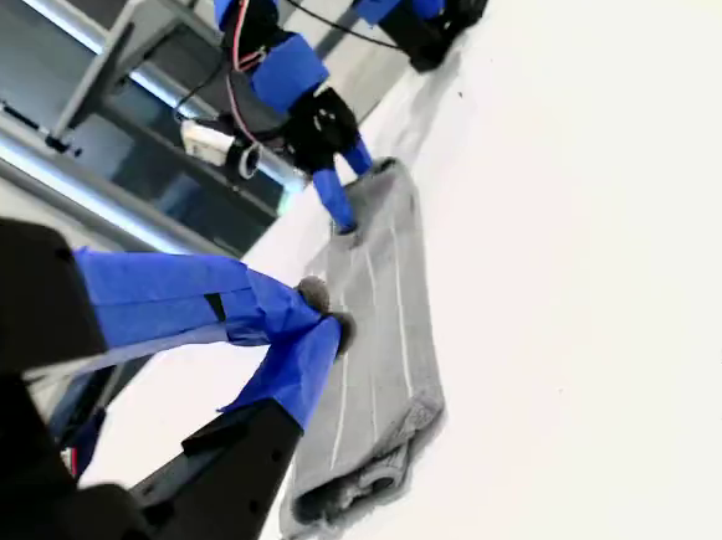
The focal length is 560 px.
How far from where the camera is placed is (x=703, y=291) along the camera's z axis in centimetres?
20.7

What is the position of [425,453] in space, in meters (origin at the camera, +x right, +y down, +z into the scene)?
(0.032, 0.092, 0.280)

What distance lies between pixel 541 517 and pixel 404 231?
24.9cm

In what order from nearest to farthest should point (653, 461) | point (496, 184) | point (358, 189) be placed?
point (653, 461) < point (496, 184) < point (358, 189)

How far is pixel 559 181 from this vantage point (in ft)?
1.04

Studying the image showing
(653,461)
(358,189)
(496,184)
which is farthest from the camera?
(358,189)

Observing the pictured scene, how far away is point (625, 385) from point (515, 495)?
62mm

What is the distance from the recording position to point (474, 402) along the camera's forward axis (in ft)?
0.89

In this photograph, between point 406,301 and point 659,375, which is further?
point 406,301

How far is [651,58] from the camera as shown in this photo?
1.041ft

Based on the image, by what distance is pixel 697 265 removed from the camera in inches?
8.49

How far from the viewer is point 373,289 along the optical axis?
41.5cm

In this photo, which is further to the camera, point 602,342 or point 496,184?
point 496,184

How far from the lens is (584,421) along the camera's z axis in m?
0.22

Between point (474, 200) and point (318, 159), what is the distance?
175 millimetres

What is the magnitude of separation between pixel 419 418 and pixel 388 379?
0.04 meters

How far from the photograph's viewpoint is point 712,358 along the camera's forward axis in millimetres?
191

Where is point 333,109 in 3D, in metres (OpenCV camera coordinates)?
(-0.025, -0.145, 0.508)

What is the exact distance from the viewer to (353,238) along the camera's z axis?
1.613ft

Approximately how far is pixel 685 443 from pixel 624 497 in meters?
0.03

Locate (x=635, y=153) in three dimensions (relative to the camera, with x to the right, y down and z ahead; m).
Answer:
(0.139, -0.059, 0.281)

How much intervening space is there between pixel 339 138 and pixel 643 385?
36.8 centimetres
